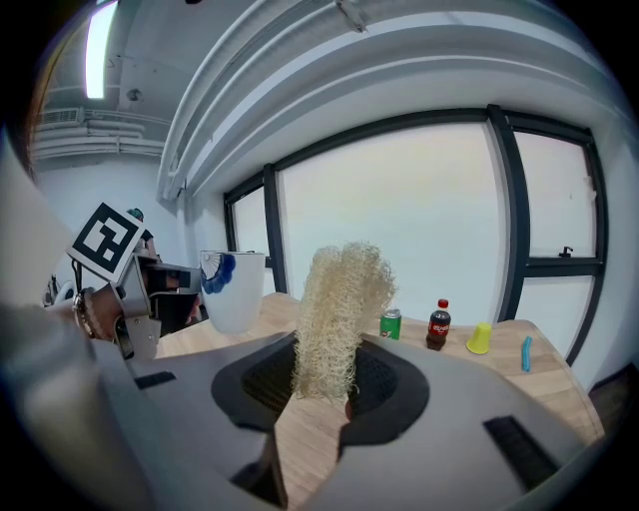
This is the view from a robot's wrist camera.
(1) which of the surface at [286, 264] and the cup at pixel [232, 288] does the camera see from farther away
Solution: The surface at [286, 264]
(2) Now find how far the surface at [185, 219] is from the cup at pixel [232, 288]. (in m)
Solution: 2.616 meters
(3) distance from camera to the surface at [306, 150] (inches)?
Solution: 38.6 inches
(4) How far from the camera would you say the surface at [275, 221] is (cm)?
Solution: 123.7 centimeters
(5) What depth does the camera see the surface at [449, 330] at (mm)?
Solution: 400 millimeters
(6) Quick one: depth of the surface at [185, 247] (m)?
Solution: 1.819 meters
